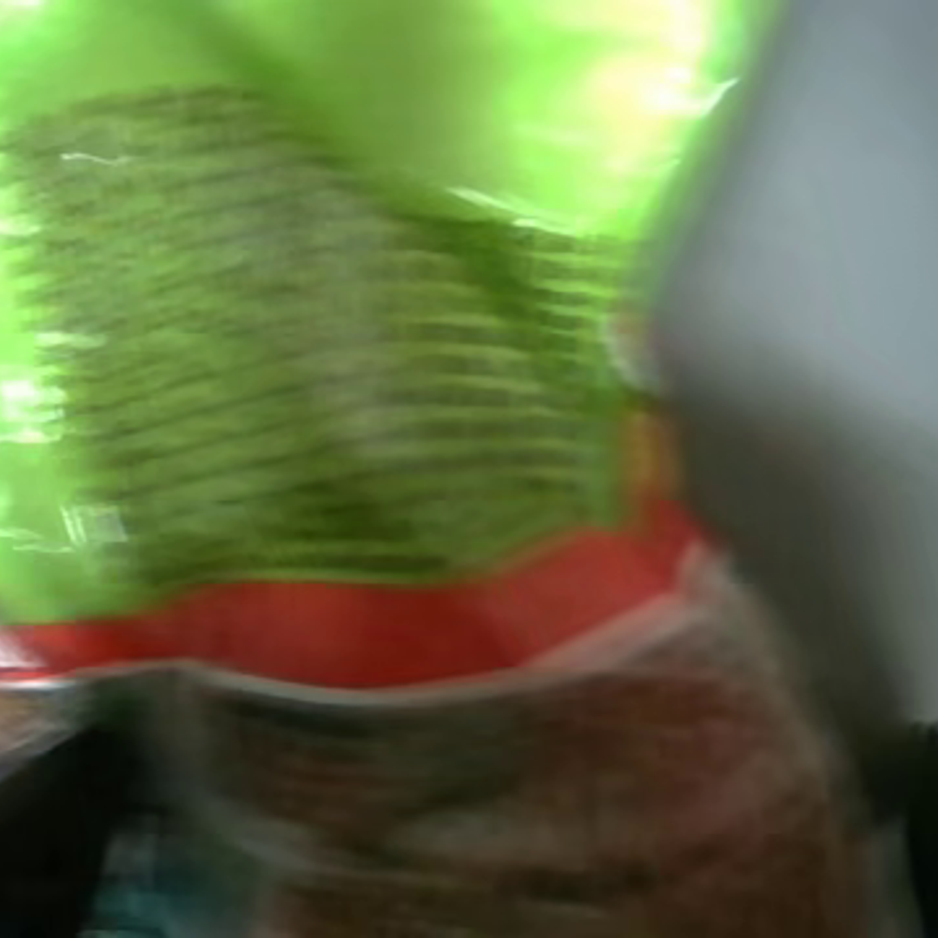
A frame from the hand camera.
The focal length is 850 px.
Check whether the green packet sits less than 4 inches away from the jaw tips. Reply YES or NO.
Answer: YES
